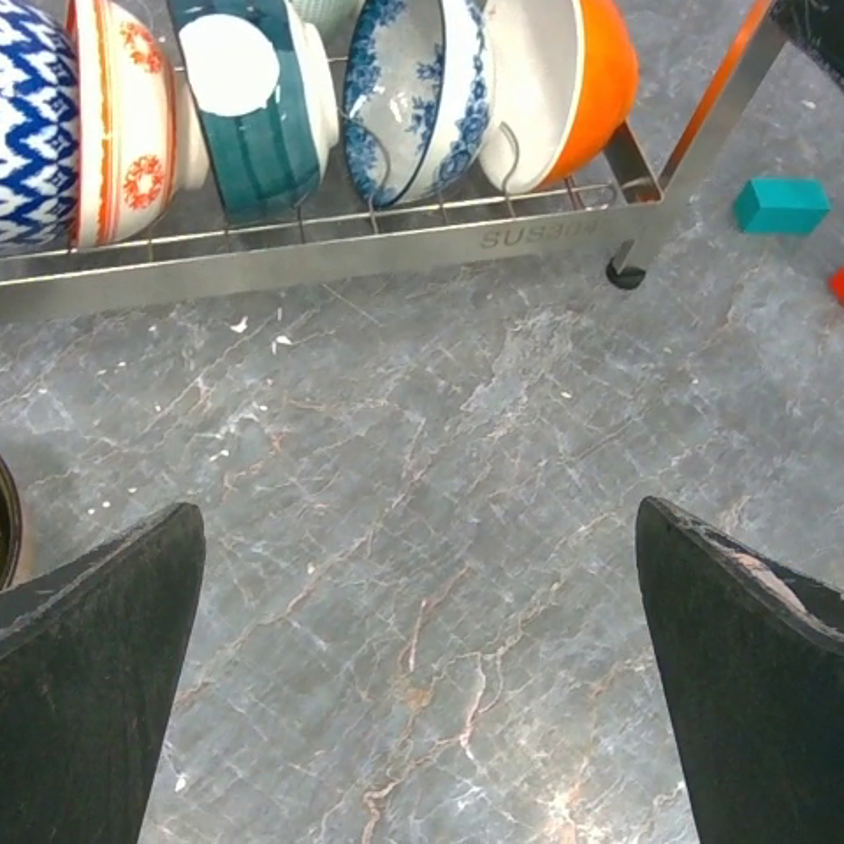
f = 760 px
The lateral offset of the orange bowl at (x=609, y=78) from the gripper fingertips is 3.6 inches to the right.
The orange bowl at (x=609, y=78) has a depth from the camera of 14.3 inches.
Centering the tool tip on the blue-and-white bowl at (x=23, y=48) calls for a sideways translation of 6.3 inches to the left.
